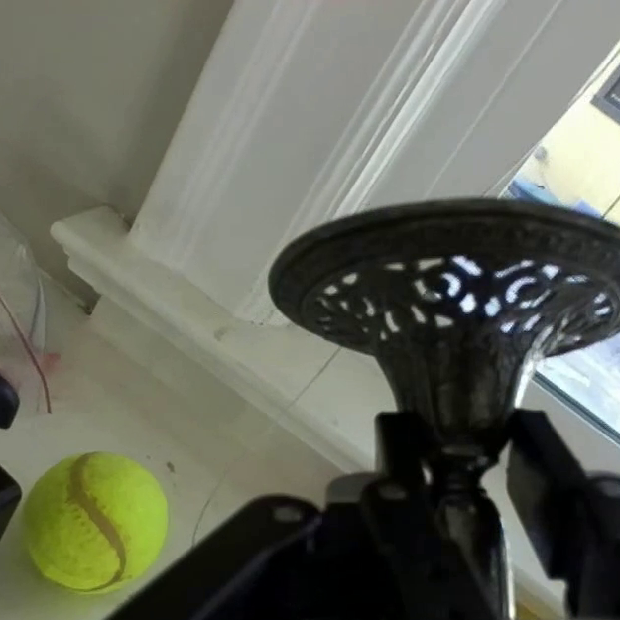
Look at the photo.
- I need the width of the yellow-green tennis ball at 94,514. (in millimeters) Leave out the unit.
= 61
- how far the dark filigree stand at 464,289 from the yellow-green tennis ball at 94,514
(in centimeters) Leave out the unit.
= 22.2
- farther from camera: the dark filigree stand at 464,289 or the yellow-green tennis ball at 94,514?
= yellow-green tennis ball
